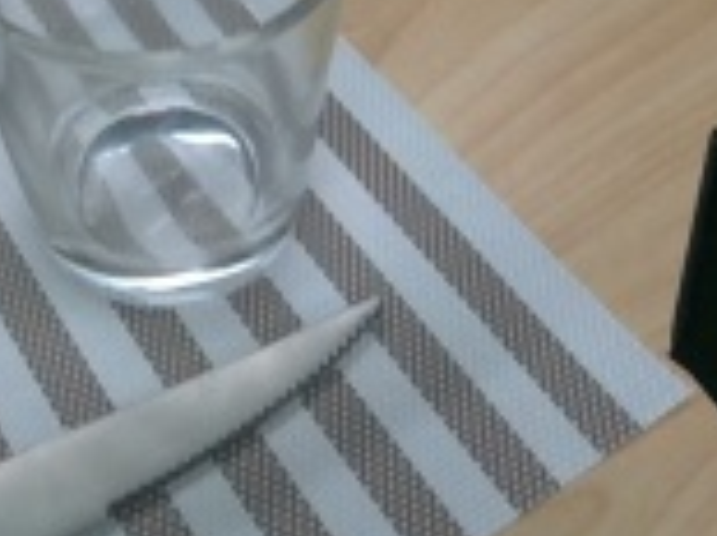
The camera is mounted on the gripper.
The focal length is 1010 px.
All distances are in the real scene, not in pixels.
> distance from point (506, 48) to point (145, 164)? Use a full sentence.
Measured point to point, point (506, 48) and point (145, 164) are 13.3 cm apart.
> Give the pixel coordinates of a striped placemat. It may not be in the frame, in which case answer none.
(464, 339)
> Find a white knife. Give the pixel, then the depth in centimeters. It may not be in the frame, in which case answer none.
(117, 450), 19.9 cm
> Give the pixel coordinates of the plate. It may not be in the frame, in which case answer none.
none
